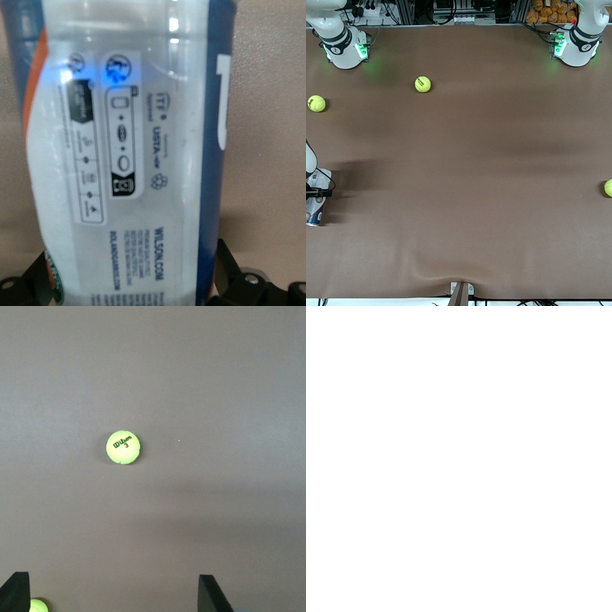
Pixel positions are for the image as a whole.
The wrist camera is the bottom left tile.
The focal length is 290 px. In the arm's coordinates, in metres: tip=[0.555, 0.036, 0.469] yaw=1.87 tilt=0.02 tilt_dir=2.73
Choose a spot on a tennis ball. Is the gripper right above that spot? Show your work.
Tennis ball: at (122, 447)
Where the gripper would land: (124, 495)
Gap right in the image ≈ -0.001 m
Gap up in the image ≈ 0.103 m
Image right, in the arm's axes = (cos(yaw), sin(yaw)) = (cos(1.87), sin(1.87)) = (-0.295, 0.956)
Image up, in the arm's axes = (-sin(yaw), cos(yaw)) = (-0.956, -0.295)
Move = gap right * image right + gap up * image up = -0.001 * (-0.295, 0.956) + 0.103 * (-0.956, -0.295) = (-0.098, -0.031) m
New position = tip + move = (0.555, 0.036) + (-0.098, -0.031) = (0.457, 0.005) m
Distance to move = sqrt((-0.098)^2 + (-0.031)^2) = 0.103 m
Lined up (within 0.02 m)? 0.103 >= 0.02, so no
